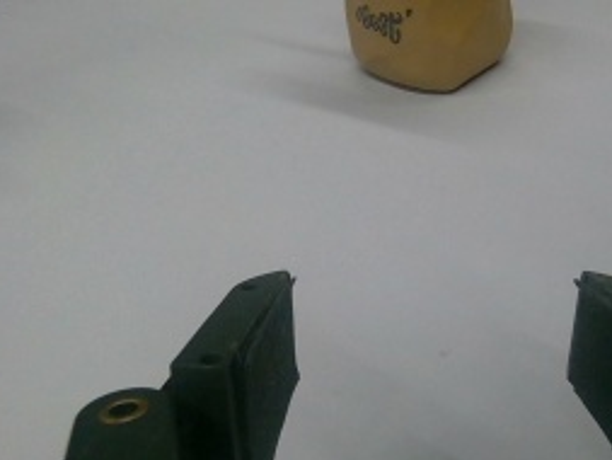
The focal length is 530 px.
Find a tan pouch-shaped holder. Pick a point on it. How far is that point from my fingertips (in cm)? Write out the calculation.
Where the fingertips would meet: at (429, 331), depth ≈ 11.2 cm
Tan pouch-shaped holder: at (426, 42), depth ≈ 23.7 cm
Ahead = object depth - fingertip depth = 23.7 - 11.2 = 12.5 cm
Right of the fingertips ≈ 0.9 cm
Down from the fingertips ≈ -12.2 cm
Straight-line distance = √(ahead² + right² + down²) = √(12.5² + 0.9² + (-12.2)²) = 17.5 cm
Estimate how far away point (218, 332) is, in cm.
8.1
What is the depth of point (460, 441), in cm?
13.6
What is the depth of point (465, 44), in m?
0.24
